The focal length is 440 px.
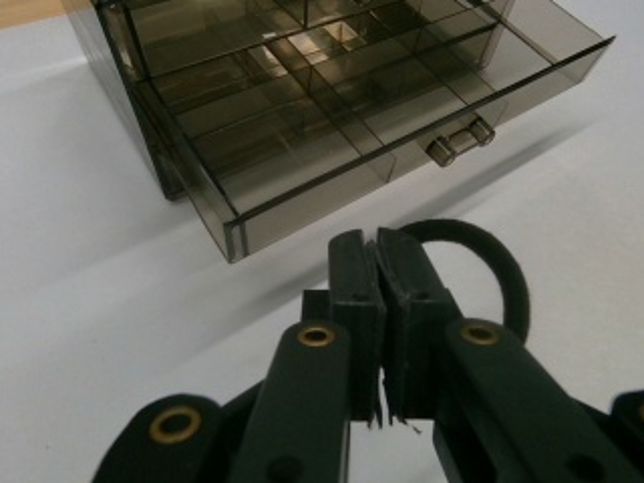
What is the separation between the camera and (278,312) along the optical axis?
0.650 feet

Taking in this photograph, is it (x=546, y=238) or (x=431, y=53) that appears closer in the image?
(x=546, y=238)

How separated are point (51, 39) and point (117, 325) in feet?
0.73

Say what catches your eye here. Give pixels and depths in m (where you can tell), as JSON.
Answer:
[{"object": "black ring", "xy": [490, 268]}, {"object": "open drawer", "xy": [371, 131], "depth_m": 0.263}]

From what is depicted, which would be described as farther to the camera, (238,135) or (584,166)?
(584,166)

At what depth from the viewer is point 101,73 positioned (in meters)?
0.23

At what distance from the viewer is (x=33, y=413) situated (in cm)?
16.9

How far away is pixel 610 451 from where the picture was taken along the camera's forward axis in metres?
0.05

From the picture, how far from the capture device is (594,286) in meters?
0.22

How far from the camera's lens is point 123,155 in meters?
0.24

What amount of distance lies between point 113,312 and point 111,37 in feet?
0.37

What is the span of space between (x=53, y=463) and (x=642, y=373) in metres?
0.25

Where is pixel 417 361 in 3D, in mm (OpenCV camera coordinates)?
(17, 22, 78)

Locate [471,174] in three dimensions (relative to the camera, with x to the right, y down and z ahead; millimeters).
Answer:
(87, -39, 253)

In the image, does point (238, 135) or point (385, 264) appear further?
point (238, 135)

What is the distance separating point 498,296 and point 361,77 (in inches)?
5.46

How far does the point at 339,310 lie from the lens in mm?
80

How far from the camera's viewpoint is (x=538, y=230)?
233mm
